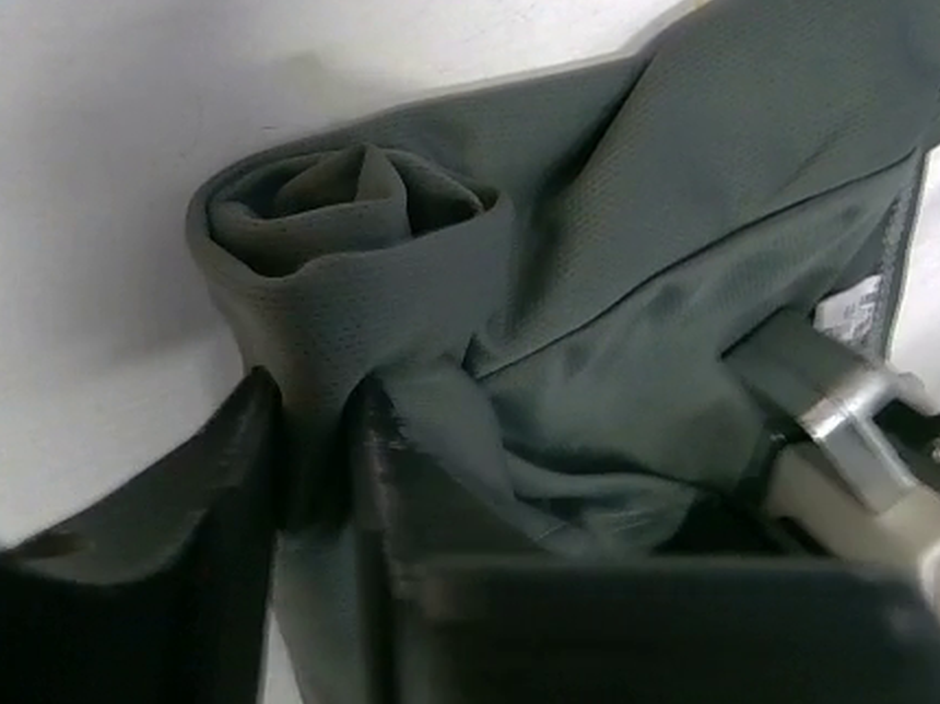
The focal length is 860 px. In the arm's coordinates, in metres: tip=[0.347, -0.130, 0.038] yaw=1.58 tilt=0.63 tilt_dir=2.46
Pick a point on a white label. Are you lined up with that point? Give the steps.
White label: pixel (844, 315)
Where the gripper would land if lowered vertically: (319, 391)
Gap right in the picture ≈ 0.174 m
Gap up in the picture ≈ -0.029 m, ignoring height (the point only appears above the landing spot because of the viewpoint)
Picture right, in the arm's axes = (cos(yaw), sin(yaw)) = (cos(1.58), sin(1.58)) = (-0.009, 1.000)
Picture up, in the arm's axes = (-sin(yaw), cos(yaw)) = (-1.000, -0.009)
Move = gap right × picture right + gap up × picture up = 0.174 × (-0.009, 1.000) + (-0.029) × (-1.000, -0.009) = (0.027, 0.174) m
Goal = tip + move = (0.347, -0.130) + (0.027, 0.174) = (0.374, 0.044) m
Distance to move = √(0.027² + 0.174²) = 0.176 m
Lined up (within 0.02 m)? 0.176 ≥ 0.02, so no
